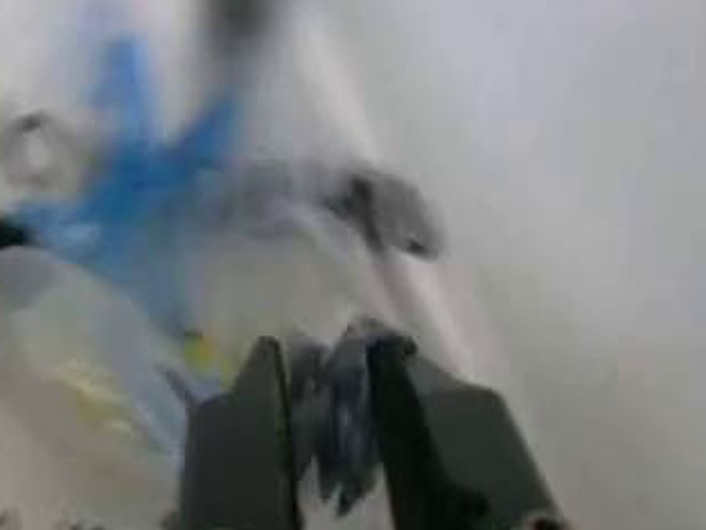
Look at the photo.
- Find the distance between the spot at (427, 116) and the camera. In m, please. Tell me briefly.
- The spot at (427, 116) sits about 0.416 m away.
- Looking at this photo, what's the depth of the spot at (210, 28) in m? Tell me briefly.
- About 0.401 m.
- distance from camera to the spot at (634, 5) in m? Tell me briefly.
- The depth is 0.385 m.
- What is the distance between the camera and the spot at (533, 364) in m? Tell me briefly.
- 0.429 m from the camera.
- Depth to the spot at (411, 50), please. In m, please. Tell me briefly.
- That's 0.412 m.
